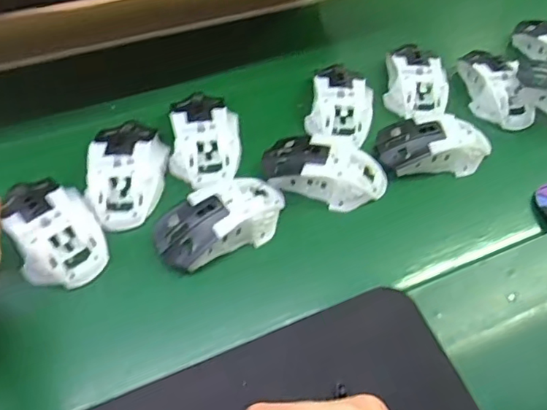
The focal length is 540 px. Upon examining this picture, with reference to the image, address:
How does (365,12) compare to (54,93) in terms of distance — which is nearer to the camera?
(54,93)

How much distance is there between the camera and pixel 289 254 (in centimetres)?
47.2

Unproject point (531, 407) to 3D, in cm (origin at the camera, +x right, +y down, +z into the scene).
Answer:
(19.0, 14.9, 38.8)

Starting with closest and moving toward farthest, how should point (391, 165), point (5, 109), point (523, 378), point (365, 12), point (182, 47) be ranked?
point (523, 378), point (391, 165), point (5, 109), point (182, 47), point (365, 12)

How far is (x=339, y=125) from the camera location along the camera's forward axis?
1.771 feet

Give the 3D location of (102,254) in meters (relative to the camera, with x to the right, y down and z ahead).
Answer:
(-0.141, 0.041, 0.457)

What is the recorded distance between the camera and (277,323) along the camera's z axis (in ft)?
1.417

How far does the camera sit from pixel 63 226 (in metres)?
0.446

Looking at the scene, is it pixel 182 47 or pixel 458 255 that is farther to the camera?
pixel 182 47

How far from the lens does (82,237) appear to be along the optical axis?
1.487ft

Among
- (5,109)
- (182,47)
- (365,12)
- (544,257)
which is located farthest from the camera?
(365,12)

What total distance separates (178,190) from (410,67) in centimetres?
27.7

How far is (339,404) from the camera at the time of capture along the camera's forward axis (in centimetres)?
26.9

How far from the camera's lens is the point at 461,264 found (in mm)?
455

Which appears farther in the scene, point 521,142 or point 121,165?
point 521,142

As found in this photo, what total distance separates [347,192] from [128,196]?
195 mm

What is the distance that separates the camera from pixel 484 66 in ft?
1.838

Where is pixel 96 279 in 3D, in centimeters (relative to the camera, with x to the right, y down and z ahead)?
(-14.4, 6.0, 45.2)

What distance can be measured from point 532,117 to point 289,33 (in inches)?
13.41

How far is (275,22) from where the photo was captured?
2.361 feet

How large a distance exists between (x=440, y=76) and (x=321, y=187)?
0.190 meters

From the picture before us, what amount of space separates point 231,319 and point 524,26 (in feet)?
1.609

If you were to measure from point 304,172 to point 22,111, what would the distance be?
0.392 meters
